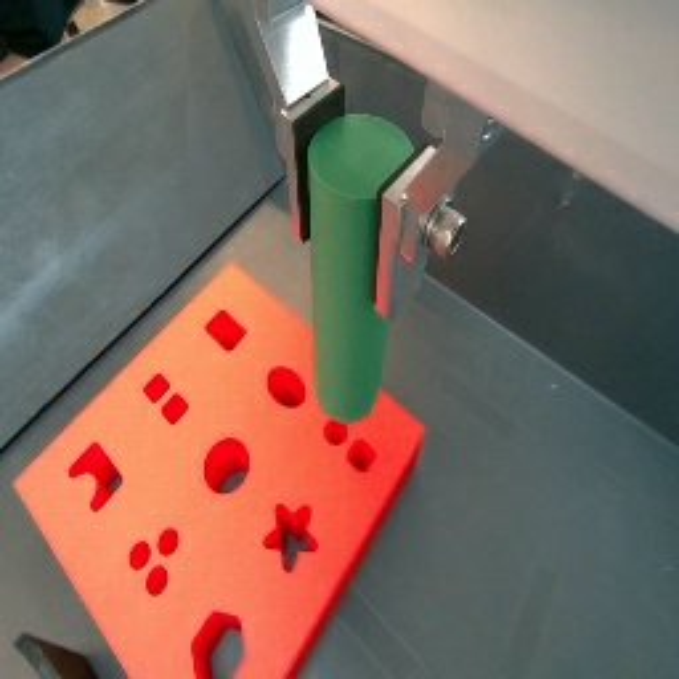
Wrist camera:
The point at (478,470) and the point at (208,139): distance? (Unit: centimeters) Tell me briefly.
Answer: Just about 41.1cm.
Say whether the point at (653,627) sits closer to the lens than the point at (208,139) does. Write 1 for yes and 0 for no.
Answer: 1
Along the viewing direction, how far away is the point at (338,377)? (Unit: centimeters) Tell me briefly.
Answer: Its depth is about 17.3cm.
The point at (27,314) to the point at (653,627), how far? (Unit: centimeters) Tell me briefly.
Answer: Around 56.7cm, point to point.
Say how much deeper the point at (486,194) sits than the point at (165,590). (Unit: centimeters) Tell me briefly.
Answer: It's 11.8cm deeper.
